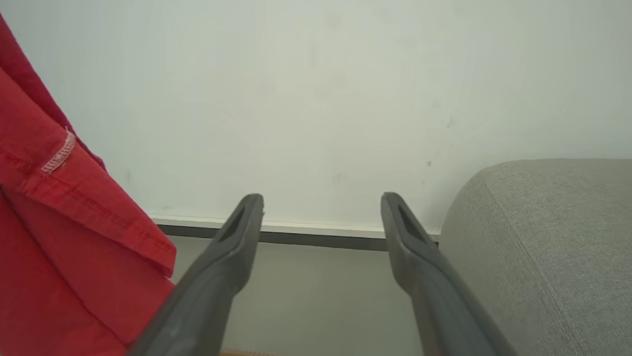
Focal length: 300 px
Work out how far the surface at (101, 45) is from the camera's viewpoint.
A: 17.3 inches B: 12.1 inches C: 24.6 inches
C
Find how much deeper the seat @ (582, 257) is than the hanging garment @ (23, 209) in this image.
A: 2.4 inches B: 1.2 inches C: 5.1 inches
A
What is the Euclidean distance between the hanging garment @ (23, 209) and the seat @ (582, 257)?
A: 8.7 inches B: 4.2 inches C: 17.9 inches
C
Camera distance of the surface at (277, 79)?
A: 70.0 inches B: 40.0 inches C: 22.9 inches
C
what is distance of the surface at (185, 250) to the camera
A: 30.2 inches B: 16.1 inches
A
